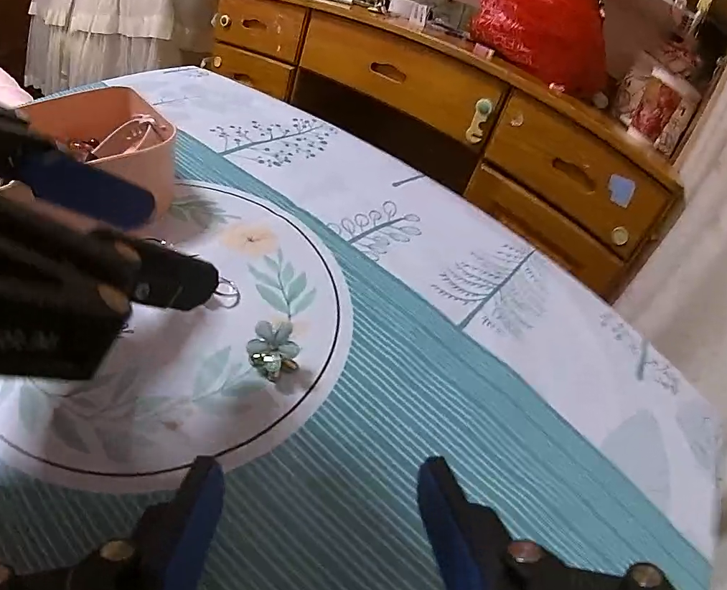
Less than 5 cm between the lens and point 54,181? no
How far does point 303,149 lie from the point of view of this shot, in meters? Around 0.339 m.
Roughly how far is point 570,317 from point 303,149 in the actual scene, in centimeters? Roughly 23.6 cm.
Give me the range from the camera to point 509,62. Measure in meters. I'd say 0.851 m.
